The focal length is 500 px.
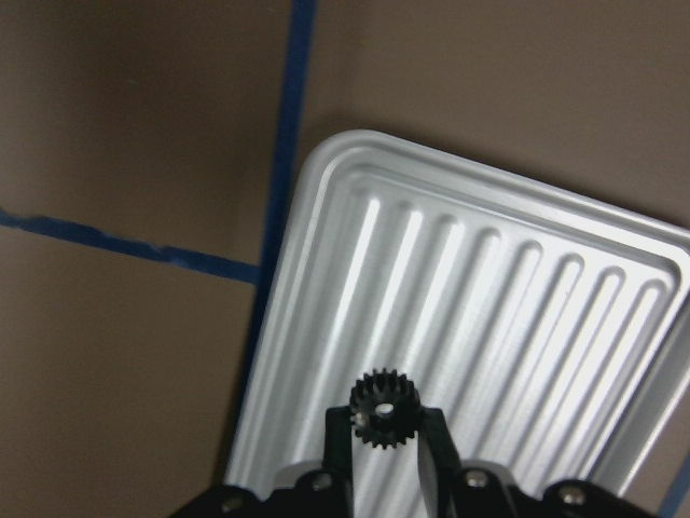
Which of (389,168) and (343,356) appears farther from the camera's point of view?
(343,356)

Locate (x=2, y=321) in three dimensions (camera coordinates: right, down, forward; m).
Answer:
(-0.181, 0.034, 0.257)

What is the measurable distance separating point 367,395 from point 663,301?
0.537ft

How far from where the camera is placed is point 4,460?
0.938 feet

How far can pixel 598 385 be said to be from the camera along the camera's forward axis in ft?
0.811

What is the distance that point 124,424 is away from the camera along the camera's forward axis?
0.897 ft

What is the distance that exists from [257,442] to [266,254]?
0.347 feet

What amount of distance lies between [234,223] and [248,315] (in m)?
0.047

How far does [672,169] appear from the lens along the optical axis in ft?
0.710

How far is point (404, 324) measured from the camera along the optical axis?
244 millimetres

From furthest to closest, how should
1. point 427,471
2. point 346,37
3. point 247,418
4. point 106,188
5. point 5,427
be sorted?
point 5,427
point 247,418
point 106,188
point 346,37
point 427,471

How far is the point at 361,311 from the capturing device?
0.243 m

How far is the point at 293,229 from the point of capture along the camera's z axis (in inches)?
8.87

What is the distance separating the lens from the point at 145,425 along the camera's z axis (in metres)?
0.273

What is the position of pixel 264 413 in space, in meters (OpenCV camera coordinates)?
(-0.046, 0.083, 0.261)

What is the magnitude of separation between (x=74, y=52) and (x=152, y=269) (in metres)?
0.101

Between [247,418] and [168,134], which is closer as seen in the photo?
[168,134]

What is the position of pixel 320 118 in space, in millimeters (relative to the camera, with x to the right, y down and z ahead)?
(-13, -60, 218)

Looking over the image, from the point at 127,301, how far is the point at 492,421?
19.5 cm

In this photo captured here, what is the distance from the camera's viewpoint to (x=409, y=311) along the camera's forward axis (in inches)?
9.51

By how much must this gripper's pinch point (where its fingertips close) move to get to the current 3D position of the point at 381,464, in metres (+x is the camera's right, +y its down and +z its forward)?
(0.005, 0.053, 0.109)

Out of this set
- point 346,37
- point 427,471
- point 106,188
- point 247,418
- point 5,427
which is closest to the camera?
point 427,471

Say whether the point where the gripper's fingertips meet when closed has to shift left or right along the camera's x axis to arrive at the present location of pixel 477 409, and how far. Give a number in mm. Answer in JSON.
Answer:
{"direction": "right", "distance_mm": 54}

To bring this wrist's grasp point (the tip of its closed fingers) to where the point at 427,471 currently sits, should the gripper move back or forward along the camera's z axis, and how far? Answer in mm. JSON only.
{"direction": "back", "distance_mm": 23}

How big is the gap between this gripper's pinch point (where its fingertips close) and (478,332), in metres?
0.100

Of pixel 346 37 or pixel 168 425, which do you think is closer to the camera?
pixel 346 37

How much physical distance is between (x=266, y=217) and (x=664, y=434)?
0.231m
